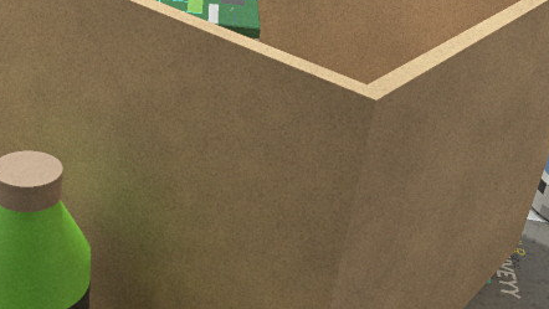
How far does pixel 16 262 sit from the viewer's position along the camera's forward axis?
35.8cm

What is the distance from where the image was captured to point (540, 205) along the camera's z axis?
67.8 centimetres

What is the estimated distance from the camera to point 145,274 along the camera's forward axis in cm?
41.6

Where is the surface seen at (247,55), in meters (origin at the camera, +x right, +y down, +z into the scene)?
(-0.011, -0.039, 0.331)

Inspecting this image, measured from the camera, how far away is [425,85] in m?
0.34

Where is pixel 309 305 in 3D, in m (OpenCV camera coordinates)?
(0.015, 0.064, 0.357)

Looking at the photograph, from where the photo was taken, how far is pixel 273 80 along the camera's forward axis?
32.7cm

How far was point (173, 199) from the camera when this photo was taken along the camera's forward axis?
1.263ft

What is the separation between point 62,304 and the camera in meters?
0.37

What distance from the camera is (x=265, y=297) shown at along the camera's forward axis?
37.1cm

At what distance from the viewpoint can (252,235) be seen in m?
0.36

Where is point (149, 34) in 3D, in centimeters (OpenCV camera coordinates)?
(-5.4, -5.2, 35.8)
